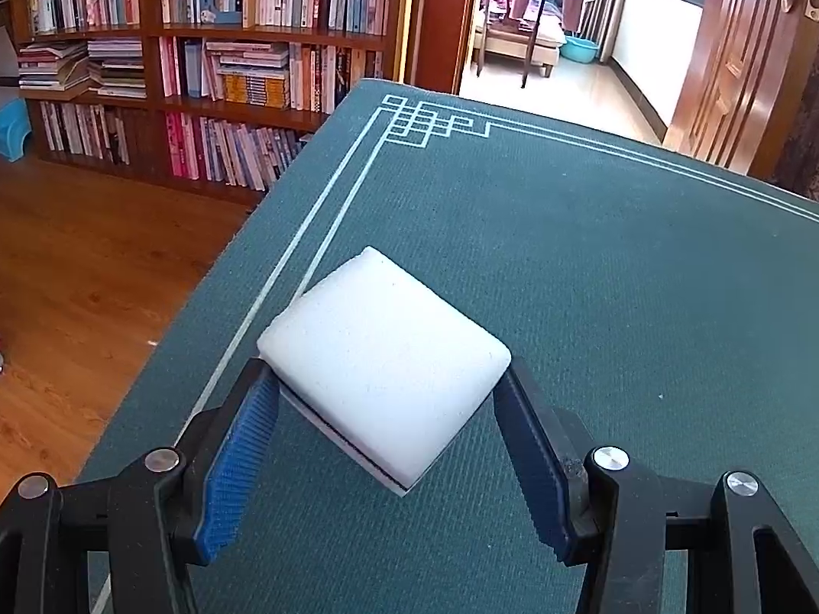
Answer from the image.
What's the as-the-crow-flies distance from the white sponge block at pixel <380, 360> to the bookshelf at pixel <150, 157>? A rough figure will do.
67 in
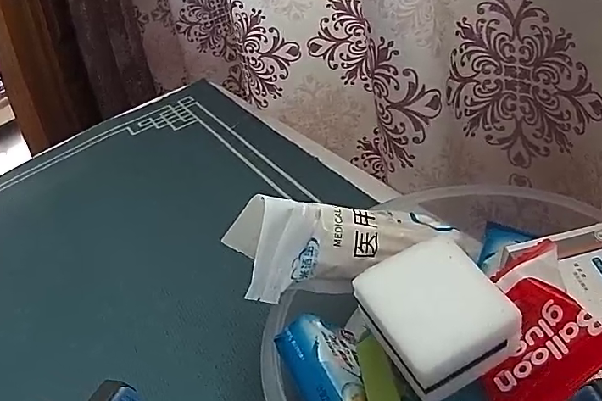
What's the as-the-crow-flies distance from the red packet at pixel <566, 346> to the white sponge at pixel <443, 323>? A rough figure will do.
2 in
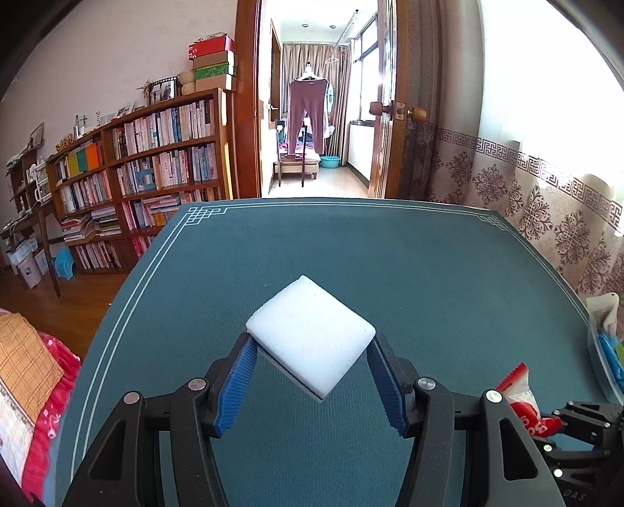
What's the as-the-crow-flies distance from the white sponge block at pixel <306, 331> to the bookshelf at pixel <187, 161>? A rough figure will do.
54 in
